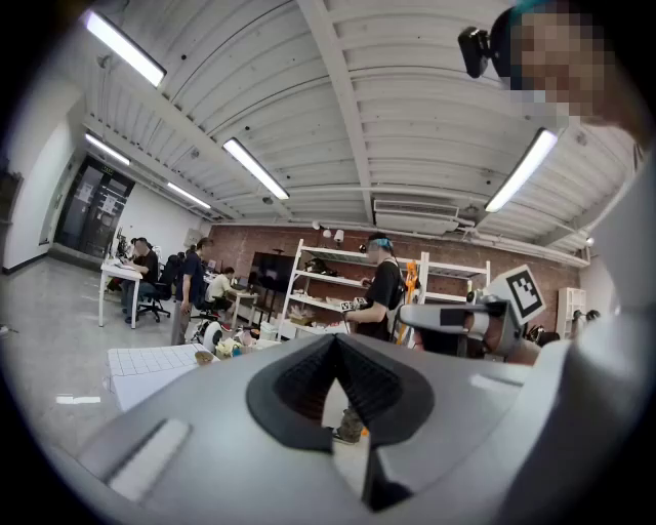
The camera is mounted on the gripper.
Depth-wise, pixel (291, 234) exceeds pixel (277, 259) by 62 cm.
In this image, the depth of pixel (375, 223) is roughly 296 cm.
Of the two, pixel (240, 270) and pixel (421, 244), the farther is pixel (240, 270).
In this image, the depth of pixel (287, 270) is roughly 286 cm.
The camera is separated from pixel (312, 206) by 323 cm.
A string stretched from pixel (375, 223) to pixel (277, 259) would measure 209 cm.
